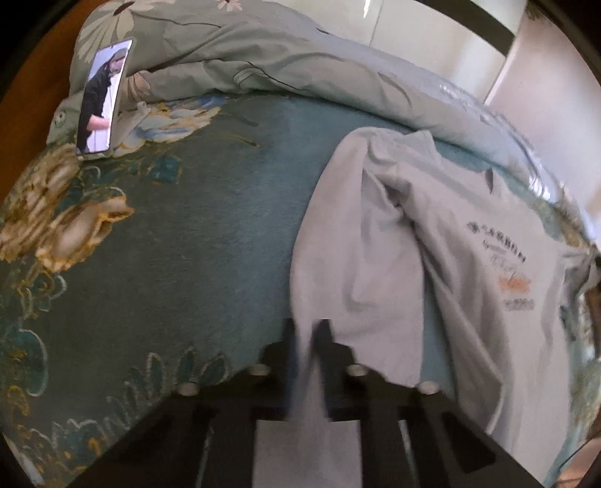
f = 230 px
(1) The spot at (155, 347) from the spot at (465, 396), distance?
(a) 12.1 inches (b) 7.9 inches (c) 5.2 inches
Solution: (b)
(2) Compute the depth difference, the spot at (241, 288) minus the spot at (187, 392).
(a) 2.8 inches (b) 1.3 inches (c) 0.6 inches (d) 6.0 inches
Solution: (a)
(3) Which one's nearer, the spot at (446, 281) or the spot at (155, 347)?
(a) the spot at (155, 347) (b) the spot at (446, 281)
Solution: (a)
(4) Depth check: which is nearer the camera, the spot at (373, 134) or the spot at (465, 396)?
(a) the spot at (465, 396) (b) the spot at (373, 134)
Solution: (a)
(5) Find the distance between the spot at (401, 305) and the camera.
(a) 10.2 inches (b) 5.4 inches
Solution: (b)
